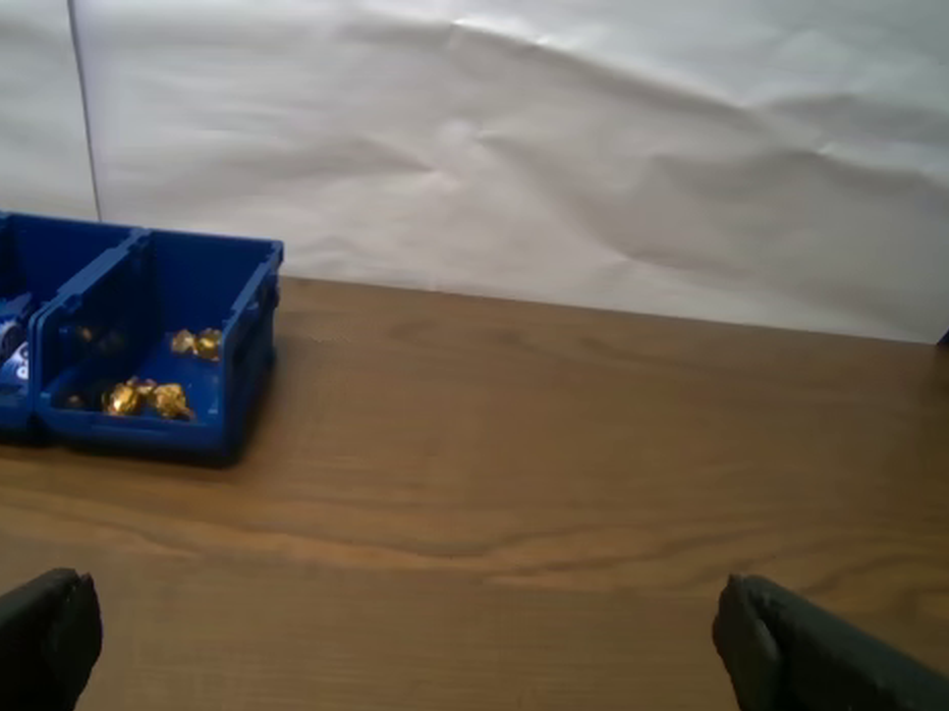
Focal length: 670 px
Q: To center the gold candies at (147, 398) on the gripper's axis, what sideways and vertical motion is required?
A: Move the gripper 16.5 centimeters left and 12.9 centimeters down.
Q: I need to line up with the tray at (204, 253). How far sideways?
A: That's 15.2 centimeters left.
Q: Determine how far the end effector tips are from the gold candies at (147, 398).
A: The gap is 34.1 centimeters.
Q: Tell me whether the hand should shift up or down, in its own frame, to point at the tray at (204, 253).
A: In the gripper's frame, the vertical direction toward the tray at (204, 253) is down.
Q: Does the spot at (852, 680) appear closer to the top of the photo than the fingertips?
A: No.
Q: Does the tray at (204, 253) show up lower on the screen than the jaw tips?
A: No.
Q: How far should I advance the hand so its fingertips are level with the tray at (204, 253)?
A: Looks like 36.9 centimeters.
